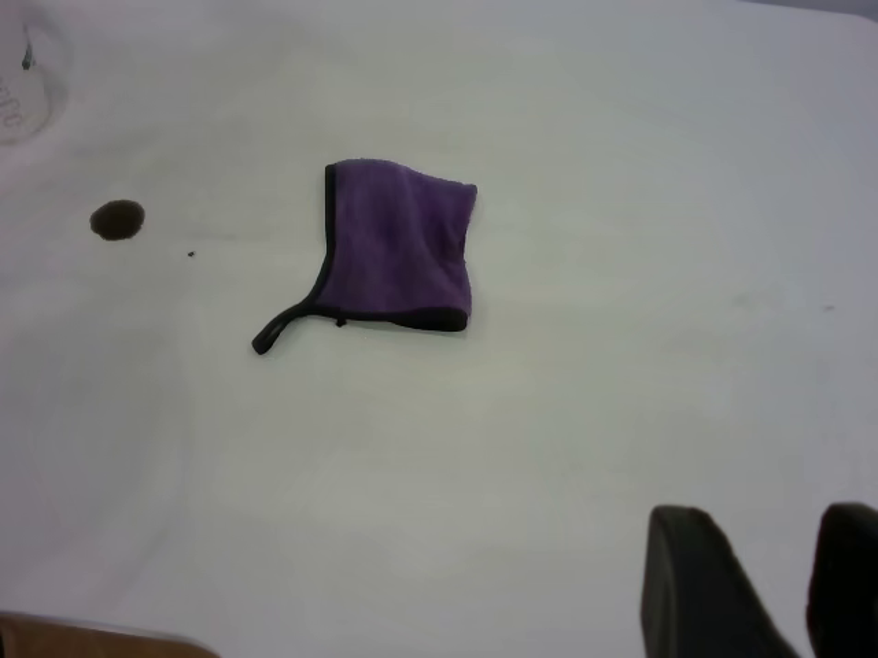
The width across the stain at 117,221 works out to 37 mm.
Straight-line distance, the rag at 399,247 to the stain at 117,221: 199 mm.
The rag at 399,247 is at a depth of 569 mm.
The distance between the lens and the stain at 117,221 is 585 mm.
